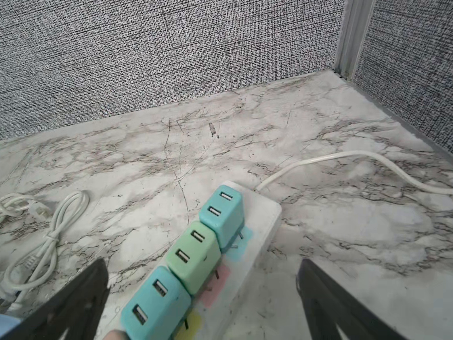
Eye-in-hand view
**How far does the camera sit from the green plug at pixel x=194, y=254?**
149 mm.

**Gripper pointing at the green plug at pixel x=194, y=254 with under 20 mm of offset from its axis? Yes or no?**
no

**How far from the tips of my gripper is the teal two-port plug at pixel x=152, y=315?**
The fingertips are 65 mm from the teal two-port plug at pixel x=152, y=315.

